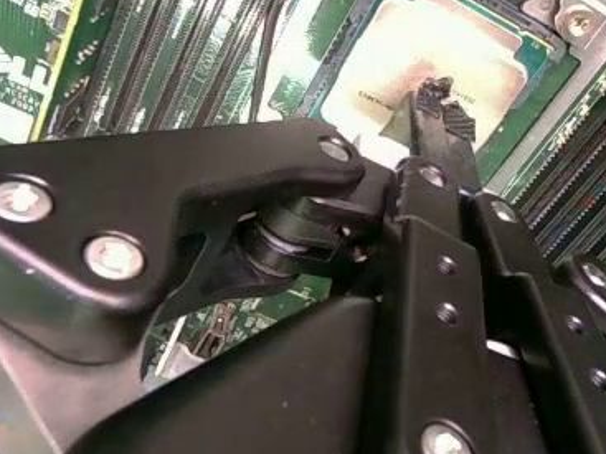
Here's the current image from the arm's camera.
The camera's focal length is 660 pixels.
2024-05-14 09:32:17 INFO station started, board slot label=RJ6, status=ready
Range to the cpu @ (416,55) in mm?
~156 millimetres
What is the distance between the spot at (116,103) and the spot at (213,260), measured point to point in mm?
~86 millimetres
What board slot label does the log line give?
The board slot label is RJ6.
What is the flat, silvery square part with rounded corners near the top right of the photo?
A computer processor
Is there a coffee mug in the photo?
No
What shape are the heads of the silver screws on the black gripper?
The screw heads are round.
